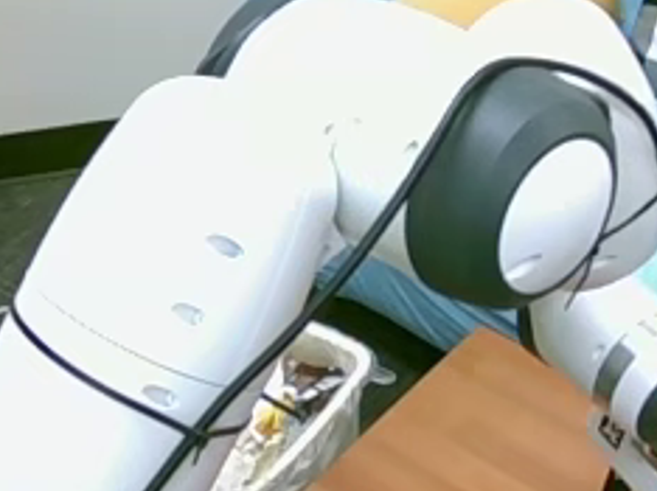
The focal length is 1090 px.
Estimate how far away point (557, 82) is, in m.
0.455
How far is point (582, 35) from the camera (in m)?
0.527
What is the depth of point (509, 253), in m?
0.442
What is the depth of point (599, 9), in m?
0.539
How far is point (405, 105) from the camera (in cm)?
45.0
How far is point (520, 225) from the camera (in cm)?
43.6
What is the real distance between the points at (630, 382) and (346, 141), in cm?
39.8
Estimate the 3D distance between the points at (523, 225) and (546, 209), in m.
0.011
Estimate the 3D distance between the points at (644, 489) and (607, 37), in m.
0.535
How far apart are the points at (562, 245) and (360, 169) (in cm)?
9.1
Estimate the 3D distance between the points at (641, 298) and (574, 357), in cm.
6.7
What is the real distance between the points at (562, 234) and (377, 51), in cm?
11.3
